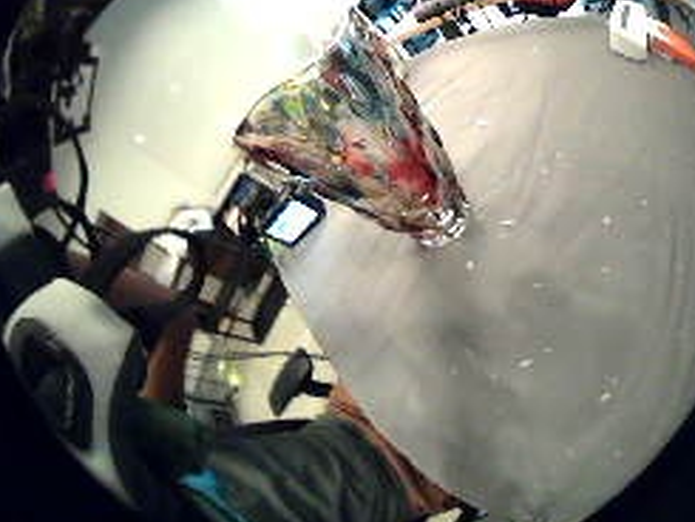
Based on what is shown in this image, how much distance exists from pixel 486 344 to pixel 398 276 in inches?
4.36

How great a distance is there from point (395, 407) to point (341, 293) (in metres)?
0.14

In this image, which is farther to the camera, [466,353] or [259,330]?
[259,330]

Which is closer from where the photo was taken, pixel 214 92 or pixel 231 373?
pixel 214 92

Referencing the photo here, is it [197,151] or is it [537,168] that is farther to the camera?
[197,151]

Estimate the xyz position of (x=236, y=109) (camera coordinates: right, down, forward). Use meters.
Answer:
(-1.095, -1.386, 1.620)

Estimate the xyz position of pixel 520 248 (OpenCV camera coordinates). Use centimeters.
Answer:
(15.5, -0.4, 16.4)

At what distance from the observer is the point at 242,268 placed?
1.83 metres

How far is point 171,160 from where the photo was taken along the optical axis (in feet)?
5.28

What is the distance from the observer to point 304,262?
13.88 inches

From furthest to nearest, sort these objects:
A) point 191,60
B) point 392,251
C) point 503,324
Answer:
point 191,60 → point 392,251 → point 503,324

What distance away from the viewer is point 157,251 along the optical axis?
6.145ft

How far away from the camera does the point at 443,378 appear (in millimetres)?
178

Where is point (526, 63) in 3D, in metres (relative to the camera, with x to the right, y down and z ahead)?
(0.287, -0.290, 0.180)

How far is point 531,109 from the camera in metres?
0.17

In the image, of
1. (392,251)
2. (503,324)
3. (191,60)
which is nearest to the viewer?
(503,324)

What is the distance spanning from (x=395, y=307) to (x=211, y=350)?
314.7cm

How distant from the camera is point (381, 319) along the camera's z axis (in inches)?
9.29

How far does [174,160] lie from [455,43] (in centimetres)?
238.9

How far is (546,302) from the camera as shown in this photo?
0.14 metres

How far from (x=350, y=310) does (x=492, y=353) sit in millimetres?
158

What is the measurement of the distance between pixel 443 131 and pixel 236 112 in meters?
2.20

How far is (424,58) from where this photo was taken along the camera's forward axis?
37.5 centimetres
